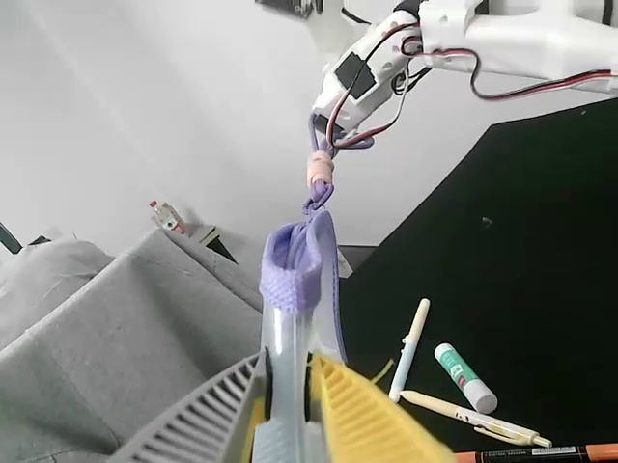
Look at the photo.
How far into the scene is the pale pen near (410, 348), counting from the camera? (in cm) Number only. 48.8
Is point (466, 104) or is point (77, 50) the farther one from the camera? point (77, 50)
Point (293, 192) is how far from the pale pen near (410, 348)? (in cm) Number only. 156.7
